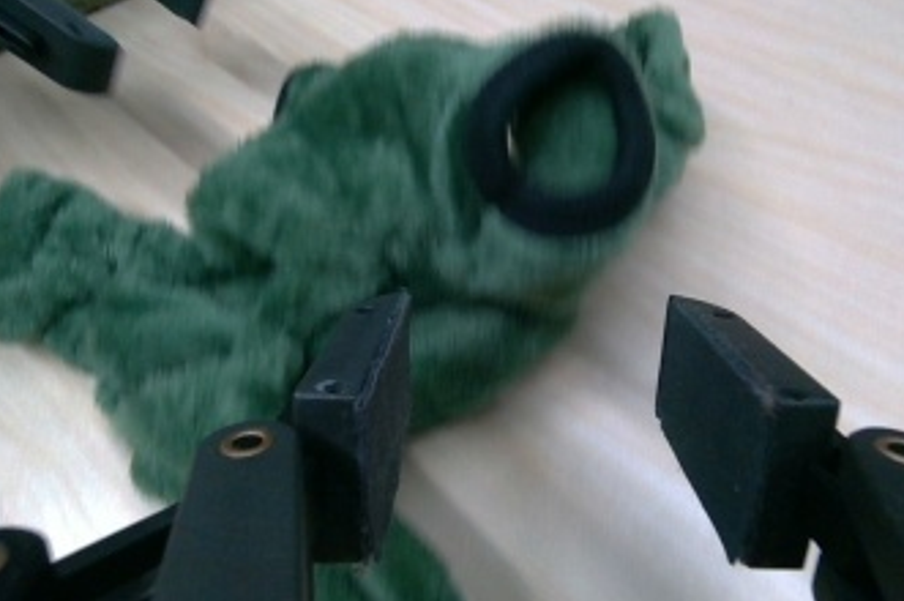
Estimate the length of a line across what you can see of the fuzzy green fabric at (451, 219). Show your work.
Actual size ~ 24.0 cm
Endpoints: (57, 354), (700, 134)
Size in the image = sqrt((700 - 57)**2 + (354 - 134)**2) = 680 px
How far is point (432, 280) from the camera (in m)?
0.166
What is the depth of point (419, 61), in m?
0.163
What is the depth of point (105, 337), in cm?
18.1
